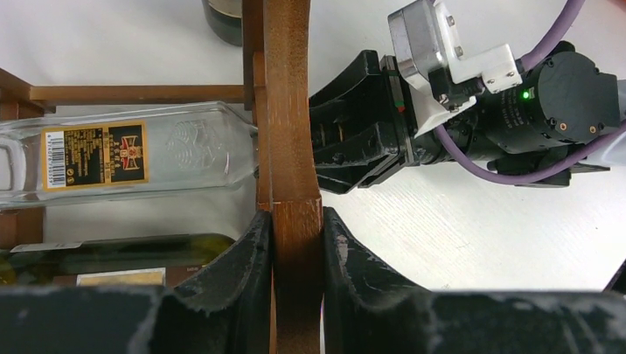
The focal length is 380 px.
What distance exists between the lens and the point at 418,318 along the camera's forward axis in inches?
1.31

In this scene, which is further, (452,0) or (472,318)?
(452,0)

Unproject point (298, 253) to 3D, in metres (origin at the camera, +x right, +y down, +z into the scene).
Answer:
(-0.004, 0.023, 0.115)

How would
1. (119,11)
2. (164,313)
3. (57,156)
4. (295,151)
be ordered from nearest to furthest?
1. (164,313)
2. (295,151)
3. (57,156)
4. (119,11)

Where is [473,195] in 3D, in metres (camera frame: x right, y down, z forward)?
(0.172, 0.019, 0.409)

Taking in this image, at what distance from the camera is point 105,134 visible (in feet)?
0.888

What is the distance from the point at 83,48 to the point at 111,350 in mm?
403

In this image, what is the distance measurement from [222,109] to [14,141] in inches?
5.84

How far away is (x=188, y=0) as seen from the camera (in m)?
0.371

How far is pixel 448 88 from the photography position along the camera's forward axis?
19.9 centimetres

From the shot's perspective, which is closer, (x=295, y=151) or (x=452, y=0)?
(x=295, y=151)

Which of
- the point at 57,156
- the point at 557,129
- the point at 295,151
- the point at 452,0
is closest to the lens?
the point at 295,151

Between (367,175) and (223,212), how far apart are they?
15.6 centimetres

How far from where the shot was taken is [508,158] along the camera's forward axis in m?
0.305

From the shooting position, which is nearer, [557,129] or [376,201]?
[557,129]

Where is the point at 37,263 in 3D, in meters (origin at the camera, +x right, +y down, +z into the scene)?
(-0.198, 0.062, 0.266)

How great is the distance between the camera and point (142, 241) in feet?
0.962

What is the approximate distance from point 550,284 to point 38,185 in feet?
1.618

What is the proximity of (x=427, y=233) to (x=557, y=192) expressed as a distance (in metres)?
0.162

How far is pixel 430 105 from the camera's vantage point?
230 millimetres

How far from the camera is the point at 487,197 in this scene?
0.412 metres

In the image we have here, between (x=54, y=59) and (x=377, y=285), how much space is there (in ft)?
1.295

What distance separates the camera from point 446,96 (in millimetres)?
204
